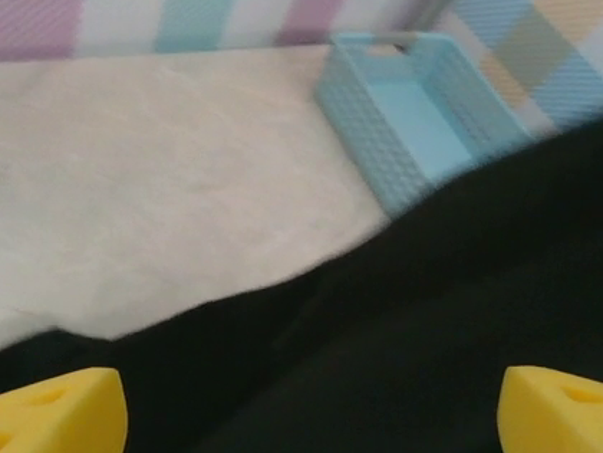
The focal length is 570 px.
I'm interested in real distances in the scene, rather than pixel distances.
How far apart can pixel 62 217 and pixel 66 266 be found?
0.046 metres

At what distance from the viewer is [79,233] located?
0.465m

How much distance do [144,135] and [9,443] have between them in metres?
0.505

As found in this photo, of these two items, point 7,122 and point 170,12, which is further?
point 170,12

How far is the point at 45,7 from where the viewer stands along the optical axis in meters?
0.510

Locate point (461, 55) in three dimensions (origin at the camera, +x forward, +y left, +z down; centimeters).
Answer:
(72.7, -21.2, -22.6)

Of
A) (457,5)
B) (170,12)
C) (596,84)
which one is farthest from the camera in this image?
(457,5)

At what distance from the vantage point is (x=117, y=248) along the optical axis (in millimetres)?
472

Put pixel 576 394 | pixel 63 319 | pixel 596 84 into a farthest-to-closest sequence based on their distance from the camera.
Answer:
pixel 596 84
pixel 63 319
pixel 576 394

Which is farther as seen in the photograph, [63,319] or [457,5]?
[457,5]

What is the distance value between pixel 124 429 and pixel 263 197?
474 millimetres

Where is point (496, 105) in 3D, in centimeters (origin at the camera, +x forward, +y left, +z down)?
(70.4, -24.8, -15.3)

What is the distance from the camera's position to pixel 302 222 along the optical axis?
0.569m

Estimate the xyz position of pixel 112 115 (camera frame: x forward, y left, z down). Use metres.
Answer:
(0.544, 0.184, -0.108)

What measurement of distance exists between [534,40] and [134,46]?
1.696 feet

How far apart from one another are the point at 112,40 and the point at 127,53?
2.7 centimetres

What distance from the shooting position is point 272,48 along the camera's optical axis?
27.85 inches

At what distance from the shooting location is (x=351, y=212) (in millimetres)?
605

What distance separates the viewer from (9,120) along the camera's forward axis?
494 mm

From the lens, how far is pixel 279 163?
0.602 metres

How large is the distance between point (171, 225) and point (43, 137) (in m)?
0.139

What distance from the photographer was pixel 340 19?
2.510ft

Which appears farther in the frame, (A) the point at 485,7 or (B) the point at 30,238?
(A) the point at 485,7
